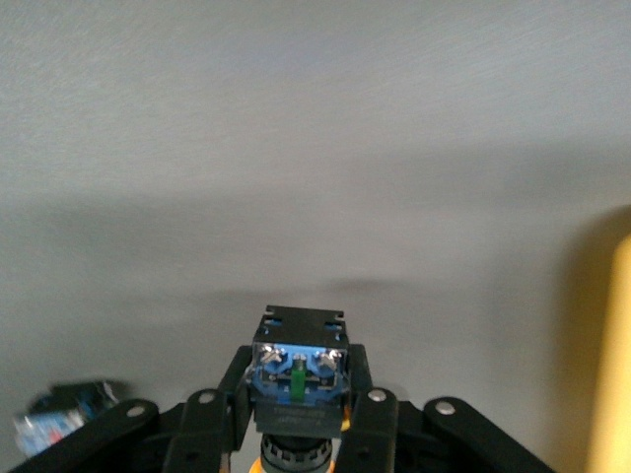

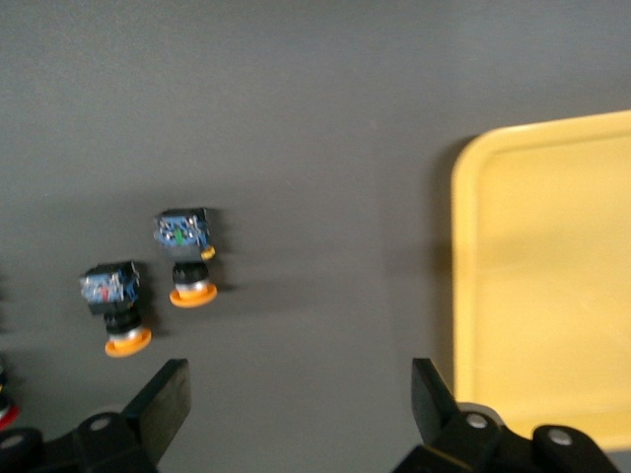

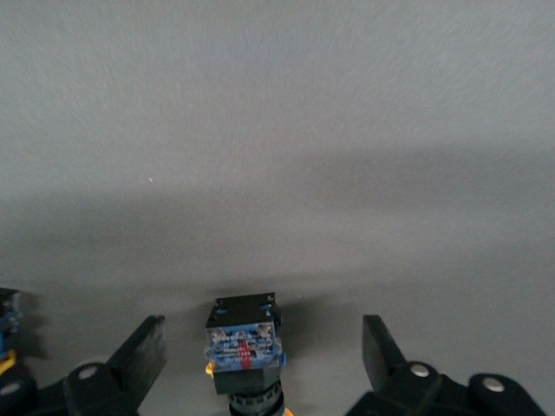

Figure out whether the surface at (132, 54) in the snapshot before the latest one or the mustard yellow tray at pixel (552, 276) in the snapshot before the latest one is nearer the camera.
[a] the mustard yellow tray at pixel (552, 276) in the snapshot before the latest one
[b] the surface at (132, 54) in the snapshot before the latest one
[b]
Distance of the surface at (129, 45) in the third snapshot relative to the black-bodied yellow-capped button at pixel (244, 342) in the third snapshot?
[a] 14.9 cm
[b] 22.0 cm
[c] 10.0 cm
[a]
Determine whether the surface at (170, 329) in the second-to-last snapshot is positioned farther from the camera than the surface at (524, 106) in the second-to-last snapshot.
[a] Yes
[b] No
[a]
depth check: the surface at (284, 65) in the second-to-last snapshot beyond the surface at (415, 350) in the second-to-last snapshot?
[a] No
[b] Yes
[a]
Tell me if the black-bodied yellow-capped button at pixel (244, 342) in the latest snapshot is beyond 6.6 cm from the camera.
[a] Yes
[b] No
[a]
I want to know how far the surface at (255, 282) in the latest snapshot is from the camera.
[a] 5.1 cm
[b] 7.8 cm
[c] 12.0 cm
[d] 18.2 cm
[d]
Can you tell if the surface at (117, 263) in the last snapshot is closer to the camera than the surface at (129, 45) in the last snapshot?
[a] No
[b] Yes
[a]
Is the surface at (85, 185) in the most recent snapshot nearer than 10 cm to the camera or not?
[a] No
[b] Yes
[a]
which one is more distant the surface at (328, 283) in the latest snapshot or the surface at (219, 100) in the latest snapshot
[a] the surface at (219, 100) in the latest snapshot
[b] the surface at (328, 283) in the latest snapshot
[b]
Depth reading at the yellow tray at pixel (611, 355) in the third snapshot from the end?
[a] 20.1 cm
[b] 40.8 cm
[a]
